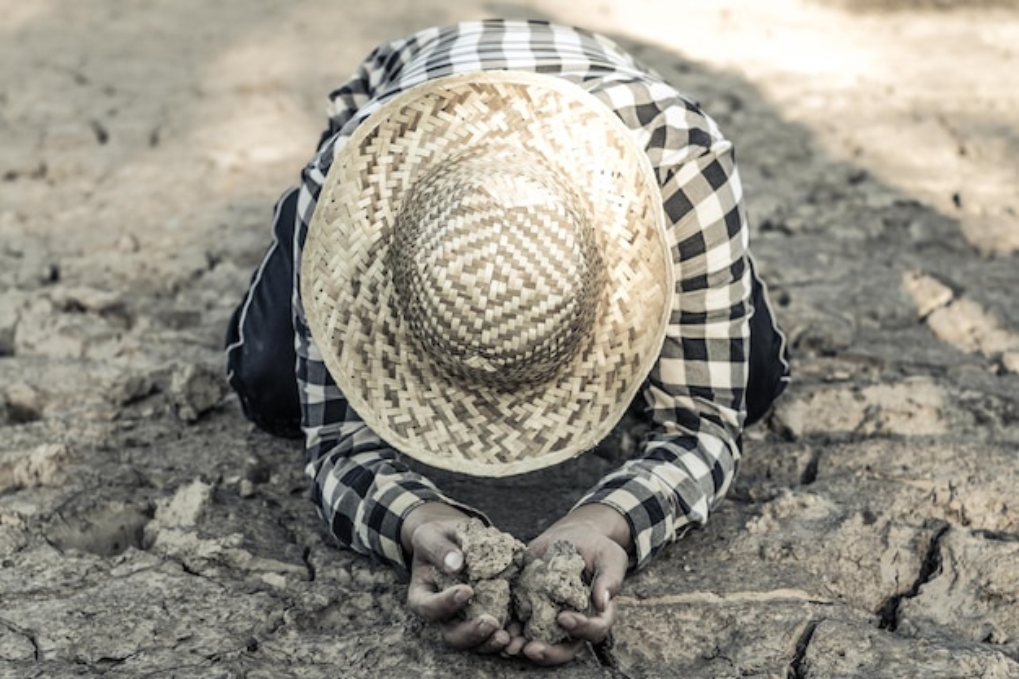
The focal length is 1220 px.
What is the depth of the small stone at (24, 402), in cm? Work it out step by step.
Opposite edges: (0, 402), (44, 402)
Physical span ≈ 9.7 cm
Span in the image = 44 - 0 = 44 px
Depth = focal length * physical span / span in the image = 1220 * 9.7 / 44 = 269.0 cm
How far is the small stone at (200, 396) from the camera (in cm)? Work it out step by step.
Opposite edges: (193, 362), (193, 422)
Physical span ≈ 13.1 cm
Span in the image = 422 - 362 = 60 px
Depth = focal length * physical span / span in the image = 1220 * 13.1 / 60 = 266.4 cm
